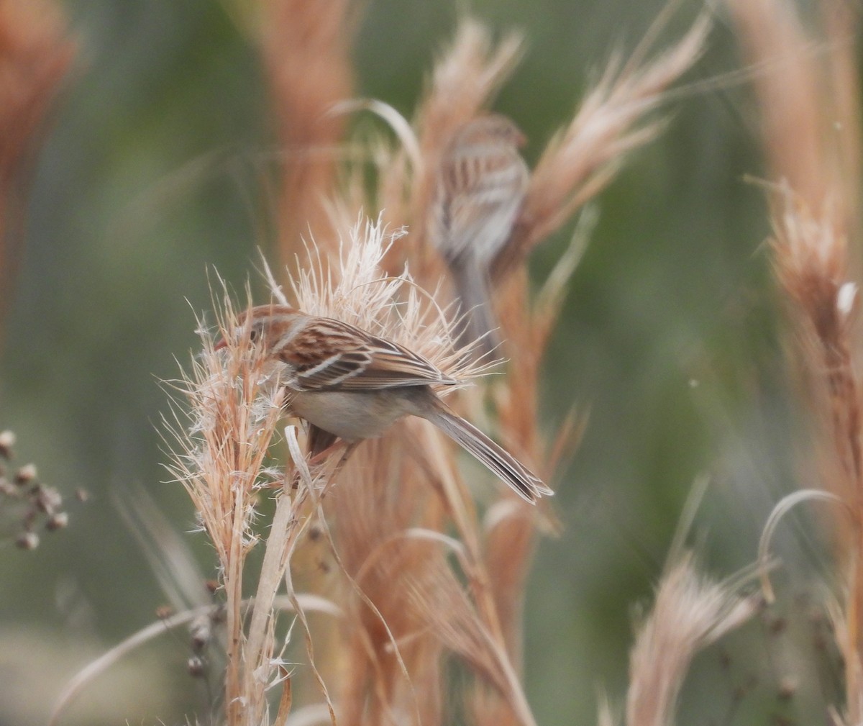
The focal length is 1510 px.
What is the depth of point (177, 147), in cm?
92.2
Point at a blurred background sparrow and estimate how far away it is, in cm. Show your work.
Location: (478, 216)
Opposite edges: (475, 354), (485, 116)
Apparent size = sqrt((485 - 475)**2 + (354 - 116)**2) = 238 px
Real size ~ 12.7 cm
Depth = focal length * real size / apparent size = 1510 * 12.7 / 238 = 80.6 cm
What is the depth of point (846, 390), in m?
0.544
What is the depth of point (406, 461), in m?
0.595
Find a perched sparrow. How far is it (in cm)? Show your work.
Location: (366, 388)
Opposite edges: (239, 320), (549, 491)
Apparent size = sqrt((549 - 239)**2 + (491 - 320)**2) = 354 px
Real size ~ 12.0 cm
Depth = focal length * real size / apparent size = 1510 * 12.0 / 354 = 51.2 cm
